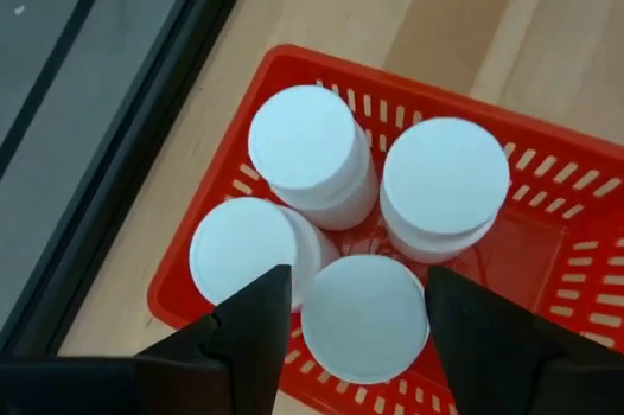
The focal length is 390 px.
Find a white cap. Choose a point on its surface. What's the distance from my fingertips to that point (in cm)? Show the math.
Where the fingertips would meet: at (362, 284), depth ≈ 11.0 cm
White cap: at (363, 310), depth ≈ 9.8 cm
Ahead = object depth − fingertip depth = 9.8 − 11.0 = -1.2 cm
Right of the fingertips ≈ -0.1 cm
Down from the fingertips ≈ 0.5 cm
Straight-line distance = √(ahead² + right² + down²) = √((-1.2)² + (-0.1)² + 0.5²) = 1.3 cm
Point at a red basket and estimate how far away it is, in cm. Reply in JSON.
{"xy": [585, 250], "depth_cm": 14.6}
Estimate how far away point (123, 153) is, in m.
0.197
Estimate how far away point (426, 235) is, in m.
0.106
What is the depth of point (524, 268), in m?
0.163
